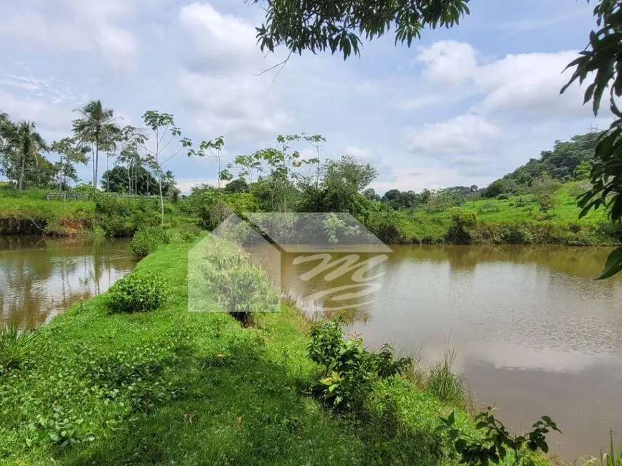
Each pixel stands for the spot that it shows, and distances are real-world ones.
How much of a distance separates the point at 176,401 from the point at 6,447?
1396 millimetres

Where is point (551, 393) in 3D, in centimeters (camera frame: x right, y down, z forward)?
(320, 219, 574)

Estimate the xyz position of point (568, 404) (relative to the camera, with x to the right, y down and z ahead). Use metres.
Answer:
(3.25, 2.21, 5.47)

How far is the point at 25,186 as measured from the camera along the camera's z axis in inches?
1316

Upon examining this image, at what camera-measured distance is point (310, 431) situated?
336 cm

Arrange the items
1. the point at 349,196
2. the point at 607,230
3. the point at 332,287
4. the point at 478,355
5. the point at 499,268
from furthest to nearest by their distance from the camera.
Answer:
the point at 349,196
the point at 499,268
the point at 332,287
the point at 478,355
the point at 607,230

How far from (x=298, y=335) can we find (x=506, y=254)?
62.7 feet

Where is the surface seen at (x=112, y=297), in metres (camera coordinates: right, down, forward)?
(-3.70, 1.21, 6.76)

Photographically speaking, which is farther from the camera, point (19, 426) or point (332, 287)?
point (332, 287)

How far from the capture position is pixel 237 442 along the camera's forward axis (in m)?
3.02

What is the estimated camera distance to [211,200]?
21889mm

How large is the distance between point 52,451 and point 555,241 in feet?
102

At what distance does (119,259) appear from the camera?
1494cm

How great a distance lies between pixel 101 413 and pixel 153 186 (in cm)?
4666

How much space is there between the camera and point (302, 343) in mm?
6035

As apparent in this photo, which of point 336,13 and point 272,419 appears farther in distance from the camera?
point 272,419

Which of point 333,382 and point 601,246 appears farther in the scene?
point 601,246

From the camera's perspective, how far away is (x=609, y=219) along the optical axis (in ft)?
4.63

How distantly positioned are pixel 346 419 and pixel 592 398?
402 centimetres

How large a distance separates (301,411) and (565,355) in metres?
5.66

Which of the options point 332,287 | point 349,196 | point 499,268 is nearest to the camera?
point 332,287

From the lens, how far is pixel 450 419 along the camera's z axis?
6.96 ft

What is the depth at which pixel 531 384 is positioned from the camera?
601 centimetres
